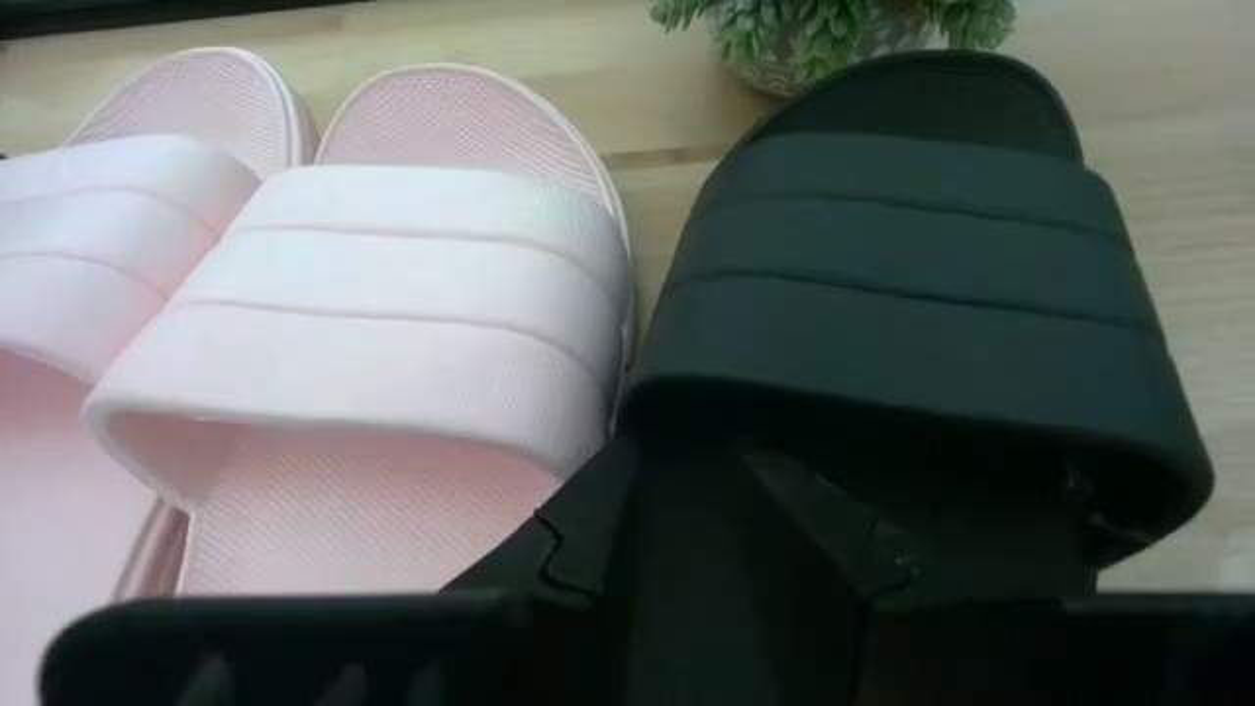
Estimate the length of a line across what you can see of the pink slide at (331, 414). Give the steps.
Physical size ≈ 13.5 cm
Edge pixels: (180, 566), (593, 153)
Size in pixels = √((593 − 180)² + (566 − 153)²) = 584 px
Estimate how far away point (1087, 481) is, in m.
0.108
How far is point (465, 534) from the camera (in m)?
0.123
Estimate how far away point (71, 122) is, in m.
0.315
